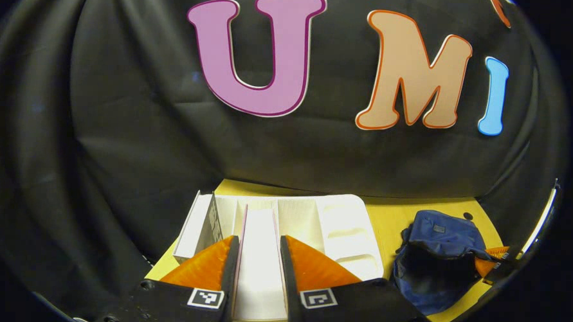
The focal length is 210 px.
The picture puts the point at (401, 170) at a depth of 53.5 cm.
Looking through the camera, the white-edged book at (258, 279) is about 9.8 cm away.
In this image, the depth of the white bookshelf at (346, 225) is roughly 35.8 cm.
Between the point at (110, 181) and the point at (191, 1), the one lying at greater depth is the point at (110, 181).
The distance between the lens and the point at (191, 36) is 31.3 cm.
The point at (412, 142) appears at a camera distance of 46.4 cm.
The camera depth at the point at (106, 148) is 38.9 cm.
The estimated depth of the point at (141, 240) from the camera is 55.3 cm.
